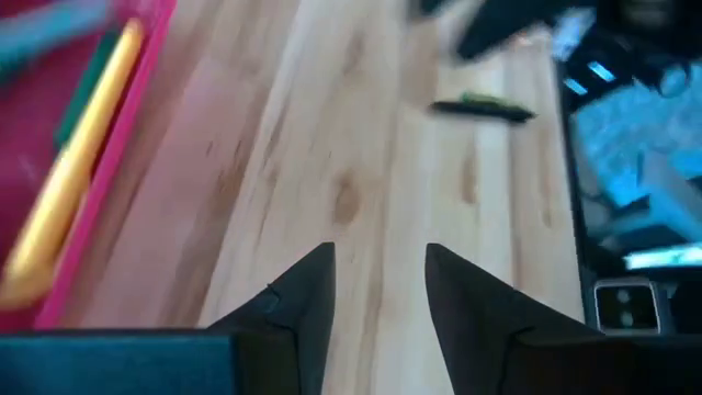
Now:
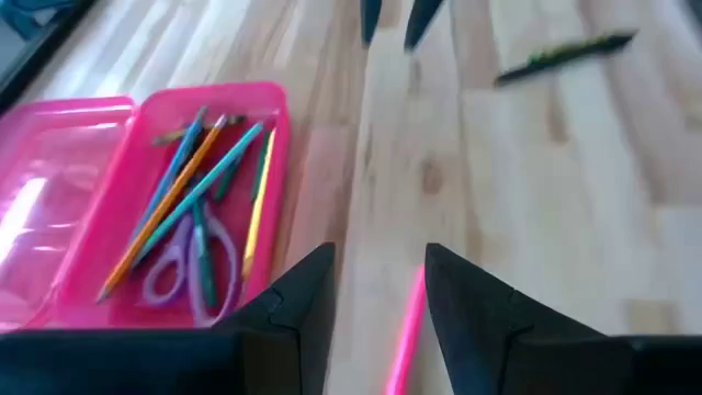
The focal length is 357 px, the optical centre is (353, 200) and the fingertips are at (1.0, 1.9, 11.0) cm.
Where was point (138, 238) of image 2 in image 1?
out of view
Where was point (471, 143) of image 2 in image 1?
[394, 172]
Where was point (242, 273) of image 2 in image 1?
out of view
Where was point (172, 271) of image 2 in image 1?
out of view
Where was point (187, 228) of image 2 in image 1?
out of view
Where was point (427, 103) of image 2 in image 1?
[360, 97]
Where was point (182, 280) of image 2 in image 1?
out of view
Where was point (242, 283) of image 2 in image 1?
out of view
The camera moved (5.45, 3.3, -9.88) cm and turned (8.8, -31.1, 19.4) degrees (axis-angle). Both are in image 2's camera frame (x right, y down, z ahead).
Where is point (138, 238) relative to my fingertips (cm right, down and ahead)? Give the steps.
Match in image 1: out of view, so can't triangulate
Depth ~ 28.9 cm
Right of the camera ~ -17.6 cm
Down from the camera ~ 3.1 cm
From the fingertips = (right, down, depth) - fingertips = (-17.6, 3.1, 28.9) - (1.0, 1.9, 11.0) = (-18.6, 1.2, 17.9) cm
Between the fingers? no
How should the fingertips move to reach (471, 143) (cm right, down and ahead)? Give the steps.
Match in image 1: (394, 172)
Lens distortion: small
With the camera's turn undone = (394, 172) rotated by (-8.8, 31.1, -19.4) degrees = (618, 174)
Disparity in x = 618 - 471 = 147 px
Pixels from centre = 618 - 353 = 265 px
Depth = (focal length * move right - pixels from centre * move ahead) / disparity = (357 * 5.45 - 265 * (-9.88)) / 147 = (1945.65 - (-2618.2)) / 147 = 4563.85 / 147 = 31.0 cm
Right of the camera = (x - centre x) * depth / focal length = (471 - 353) * 31.0 / 357 = 10.2 cm
Down from the camera = (y - centre y) * depth / focal length = (143 - 200) * 31.0 / 357 = -4.9 cm
From the fingertips = (right, down, depth) - fingertips = (10.2, -4.9, 31.0) - (1.0, 1.9, 11.0) = (9.2, -6.8, 20.0) cm
Between the fingers? no
